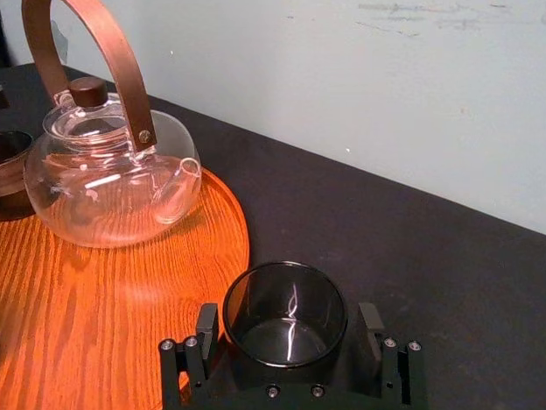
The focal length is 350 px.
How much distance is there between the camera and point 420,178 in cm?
36.3

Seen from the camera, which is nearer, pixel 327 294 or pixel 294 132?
pixel 327 294

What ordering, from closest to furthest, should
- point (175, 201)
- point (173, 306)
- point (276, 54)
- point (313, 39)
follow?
point (173, 306) < point (175, 201) < point (313, 39) < point (276, 54)

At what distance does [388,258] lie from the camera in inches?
11.30

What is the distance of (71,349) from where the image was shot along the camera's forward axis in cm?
22.3

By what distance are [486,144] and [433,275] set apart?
135mm

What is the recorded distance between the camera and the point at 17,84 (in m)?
0.63

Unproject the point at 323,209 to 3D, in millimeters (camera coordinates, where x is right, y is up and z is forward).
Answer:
(49, -5, 339)

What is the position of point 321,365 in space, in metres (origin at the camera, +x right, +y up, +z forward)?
(0.024, -0.078, 0.165)

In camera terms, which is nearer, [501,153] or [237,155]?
[501,153]

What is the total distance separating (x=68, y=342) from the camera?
0.744 ft

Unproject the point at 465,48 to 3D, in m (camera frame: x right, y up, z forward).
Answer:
(0.159, 0.129, 0.282)

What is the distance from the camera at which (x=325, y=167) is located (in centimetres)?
39.9

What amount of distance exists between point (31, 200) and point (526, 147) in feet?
1.36

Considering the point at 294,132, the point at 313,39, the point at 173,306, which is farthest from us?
the point at 294,132

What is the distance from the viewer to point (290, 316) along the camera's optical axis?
224mm

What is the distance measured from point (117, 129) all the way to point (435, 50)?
0.27 m

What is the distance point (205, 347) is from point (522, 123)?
0.30 metres

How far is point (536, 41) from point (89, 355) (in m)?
0.38

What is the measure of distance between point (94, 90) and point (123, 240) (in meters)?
0.12

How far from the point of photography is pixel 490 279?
0.27m

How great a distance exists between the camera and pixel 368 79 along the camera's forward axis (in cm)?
34.4

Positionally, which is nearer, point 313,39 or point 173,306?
point 173,306
